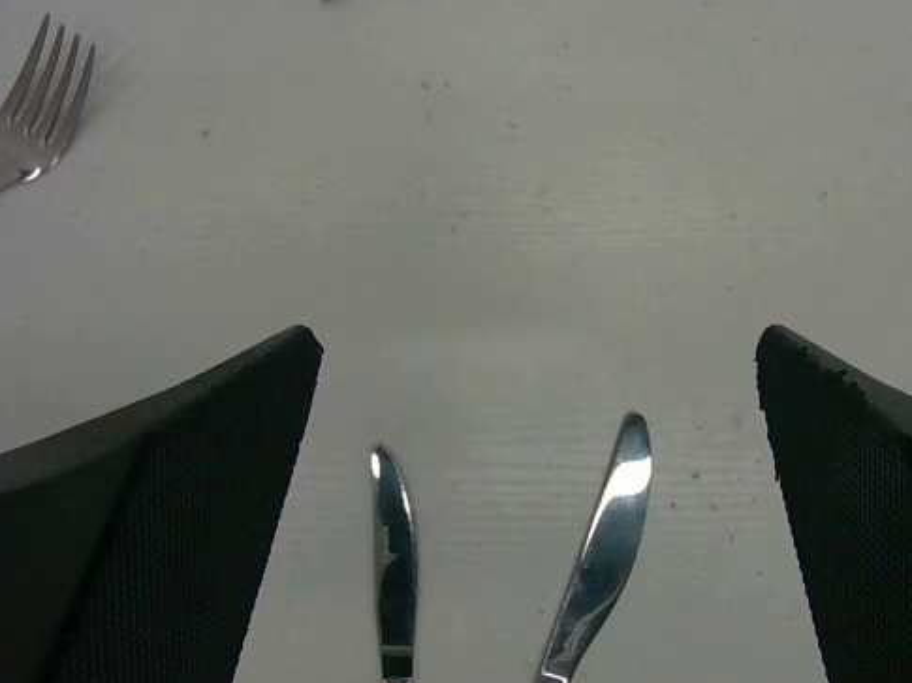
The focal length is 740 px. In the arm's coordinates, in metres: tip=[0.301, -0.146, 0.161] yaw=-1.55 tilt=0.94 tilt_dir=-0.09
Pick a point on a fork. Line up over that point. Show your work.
Fork: pixel (27, 138)
Where the gripper would land: (485, 351)
Gap right in the image ≈ -0.172 m
Gap up in the image ≈ 0.079 m
Image right, in the arm's axes = (cos(yaw), sin(yaw)) = (cos(-1.55), sin(-1.55)) = (0.021, -1.000)
Image up, in the arm's axes = (-sin(yaw), cos(yaw)) = (1.000, 0.021)
Move = gap right · image right + gap up · image up = -0.172 · (0.021, -1.000) + 0.079 · (1.000, 0.021) = (0.075, 0.174) m
New position = tip + move = (0.301, -0.146) + (0.075, 0.174) = (0.376, 0.028) m
Length of the move = √(0.075² + 0.174²) = 0.189 m
Lined up before the move (within 0.02 m)? 0.189 ≥ 0.02, so no
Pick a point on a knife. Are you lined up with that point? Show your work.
Knife: pixel (617, 524)
Where the gripper would land: (485, 351)
Gap right in the image ≈ 0.056 m
Gap up in the image ≈ -0.071 m
Image right, in the arm's axes = (cos(yaw), sin(yaw)) = (cos(-1.55), sin(-1.55)) = (0.021, -1.000)
Image up, in the arm's axes = (-sin(yaw), cos(yaw)) = (1.000, 0.021)
Move = gap right · image right + gap up · image up = 0.056 · (0.021, -1.000) + (-0.071) · (1.000, 0.021) = (-0.070, -0.057) m
New position = tip + move = (0.301, -0.146) + (-0.070, -0.057) = (0.231, -0.203) m
Length of the move = √((-0.070)² + (-0.057)²) = 0.090 m
Lined up (within 0.02 m)? 0.090 ≥ 0.02, so no
